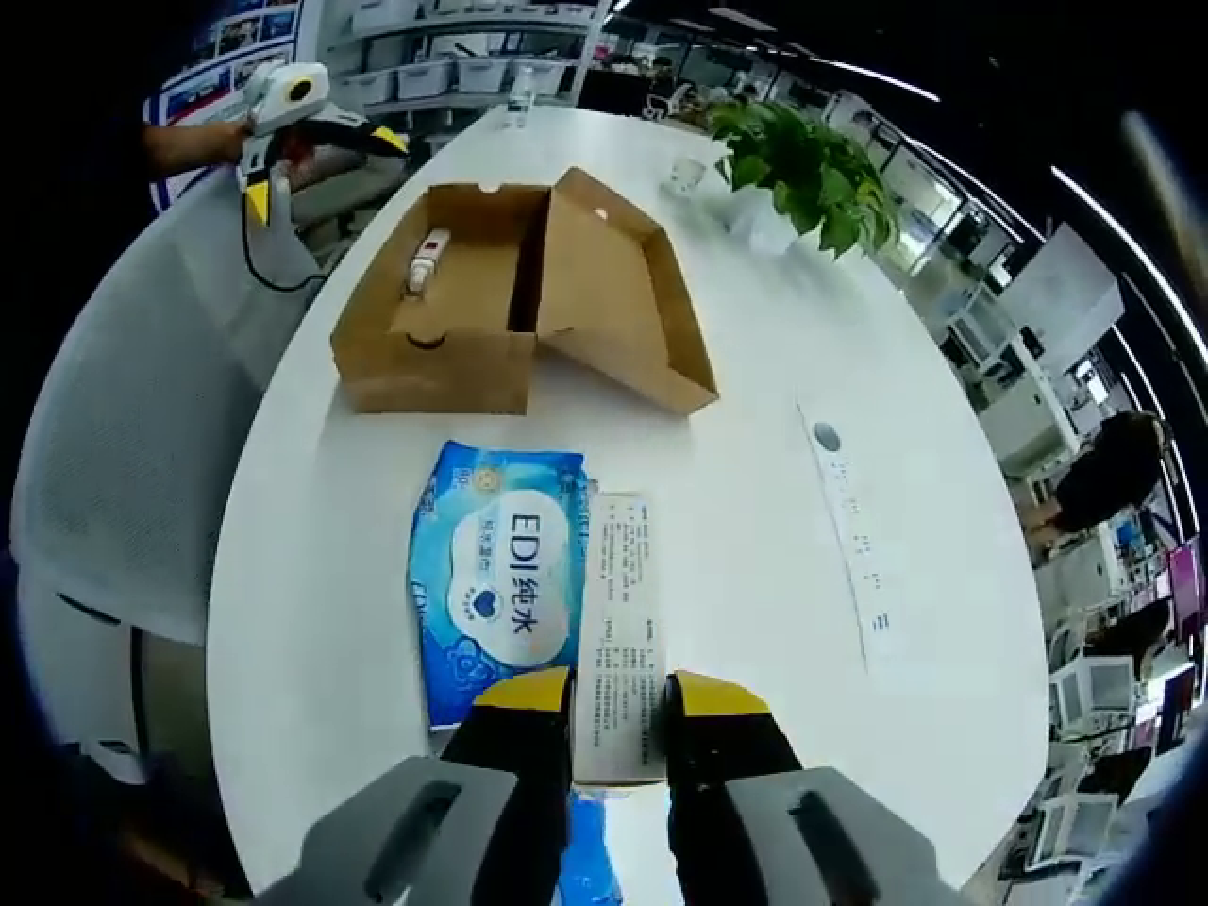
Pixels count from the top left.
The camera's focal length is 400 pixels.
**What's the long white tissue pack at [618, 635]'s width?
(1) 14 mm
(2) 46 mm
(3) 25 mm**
(3)

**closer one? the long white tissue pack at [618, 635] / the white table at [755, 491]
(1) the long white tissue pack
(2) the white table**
(1)

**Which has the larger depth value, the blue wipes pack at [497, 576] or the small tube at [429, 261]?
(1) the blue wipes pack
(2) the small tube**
(2)

